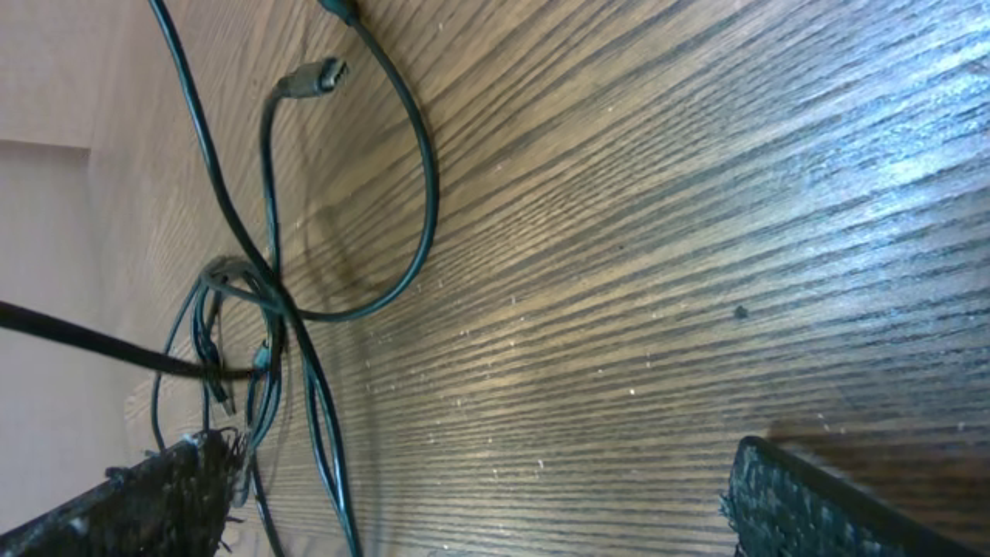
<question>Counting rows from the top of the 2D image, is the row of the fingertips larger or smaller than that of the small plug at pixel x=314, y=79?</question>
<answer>Larger</answer>
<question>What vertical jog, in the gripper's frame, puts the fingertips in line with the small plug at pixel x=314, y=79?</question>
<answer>58 mm up</answer>
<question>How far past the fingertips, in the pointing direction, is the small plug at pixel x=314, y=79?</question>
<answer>167 mm</answer>
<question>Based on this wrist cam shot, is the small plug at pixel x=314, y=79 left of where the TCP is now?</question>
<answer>Yes</answer>
